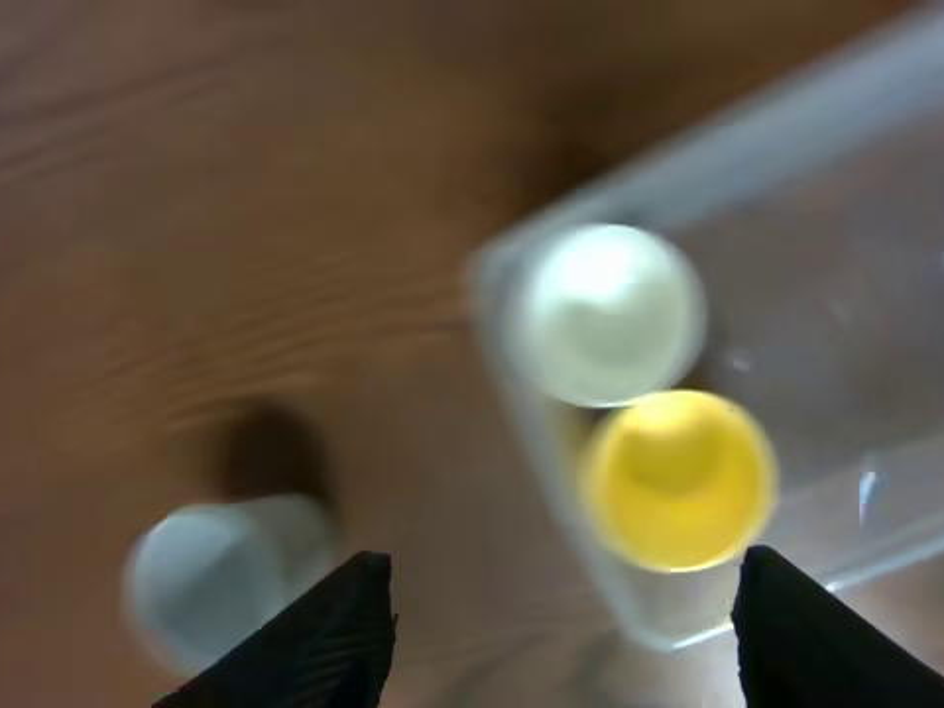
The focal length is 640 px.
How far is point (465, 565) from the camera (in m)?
0.38
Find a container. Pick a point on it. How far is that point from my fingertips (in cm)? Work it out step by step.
Where the fingertips would meet: at (543, 581), depth ≈ 9.5 cm
Container: at (887, 207), depth ≈ 34.4 cm
Forward = object depth - fingertip depth = 34.4 - 9.5 = 24.9 cm
Right of the fingertips ≈ 18.4 cm
Down from the fingertips ≈ -11.4 cm
Straight-line distance = √(forward² + right² + down²) = √(24.9² + 18.4² + (-11.4)²) = 33.0 cm
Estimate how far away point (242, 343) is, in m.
0.40
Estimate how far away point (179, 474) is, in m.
0.41
